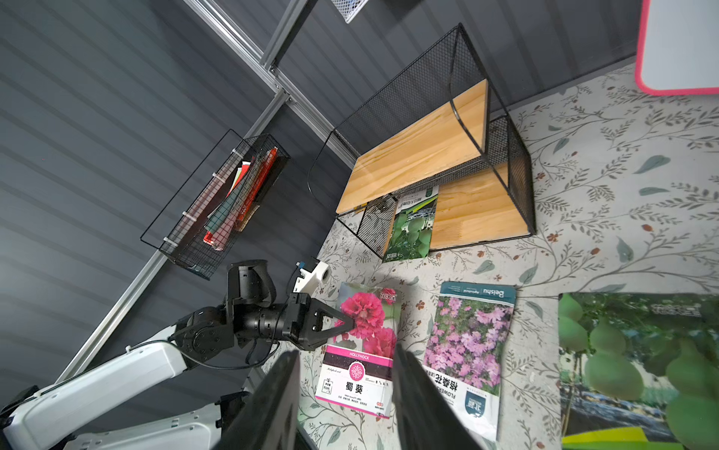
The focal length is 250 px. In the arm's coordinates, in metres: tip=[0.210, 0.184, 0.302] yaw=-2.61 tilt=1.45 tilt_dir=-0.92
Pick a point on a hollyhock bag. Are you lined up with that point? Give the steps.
Hollyhock bag: pixel (361, 350)
Where the gripper would land, going straight down: below the image
Error right in the image: about -0.183 m
Error up in the image: about 0.156 m
Image right, in the arm's axes = (cos(yaw), sin(yaw)) = (cos(-2.61), sin(-2.61)) = (-0.862, -0.507)
Image up, in the arm's axes = (-sin(yaw), cos(yaw)) = (0.507, -0.862)
Move = error right * image right + error up * image up = -0.183 * (-0.862, -0.507) + 0.156 * (0.507, -0.862) = (0.237, -0.042) m
Goal = tip + move = (0.210, 0.184) + (0.237, -0.042) = (0.447, 0.142) m
Distance to move = sqrt(0.237^2 + (-0.042)^2) = 0.241 m
Lined up (within 0.02 m)? 0.241 >= 0.02, so no
